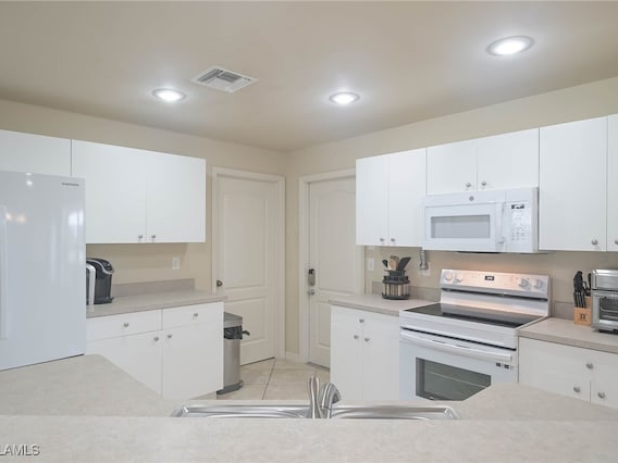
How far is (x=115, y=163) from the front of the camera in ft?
10.2

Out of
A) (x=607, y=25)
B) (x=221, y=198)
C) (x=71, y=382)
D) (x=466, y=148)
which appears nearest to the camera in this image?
(x=71, y=382)

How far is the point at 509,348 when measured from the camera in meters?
2.34

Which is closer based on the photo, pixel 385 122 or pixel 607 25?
pixel 607 25

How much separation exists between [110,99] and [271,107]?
1.14 m

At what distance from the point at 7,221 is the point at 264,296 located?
2716mm

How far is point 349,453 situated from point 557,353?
206cm

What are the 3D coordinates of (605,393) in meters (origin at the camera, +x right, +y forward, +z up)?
(1.51, 2.03, -0.83)

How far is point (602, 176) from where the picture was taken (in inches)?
89.4

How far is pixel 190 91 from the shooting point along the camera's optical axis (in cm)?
272

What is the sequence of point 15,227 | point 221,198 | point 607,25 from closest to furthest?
1. point 607,25
2. point 15,227
3. point 221,198

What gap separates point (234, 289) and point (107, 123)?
2011 mm

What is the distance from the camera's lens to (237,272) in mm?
4362

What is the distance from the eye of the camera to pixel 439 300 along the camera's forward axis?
332 cm

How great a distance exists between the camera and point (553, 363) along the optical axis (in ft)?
7.26

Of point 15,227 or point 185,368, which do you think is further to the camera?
point 185,368

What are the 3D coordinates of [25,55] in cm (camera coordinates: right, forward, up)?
(-153, 217, 95)

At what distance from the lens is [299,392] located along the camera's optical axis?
11.9ft

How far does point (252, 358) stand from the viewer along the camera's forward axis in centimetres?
446

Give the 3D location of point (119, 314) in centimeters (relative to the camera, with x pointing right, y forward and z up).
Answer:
(-136, 288, -60)

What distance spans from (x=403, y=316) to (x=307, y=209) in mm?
1988

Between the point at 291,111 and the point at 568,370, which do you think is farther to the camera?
the point at 291,111

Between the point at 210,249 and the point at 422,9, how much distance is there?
3.02 meters
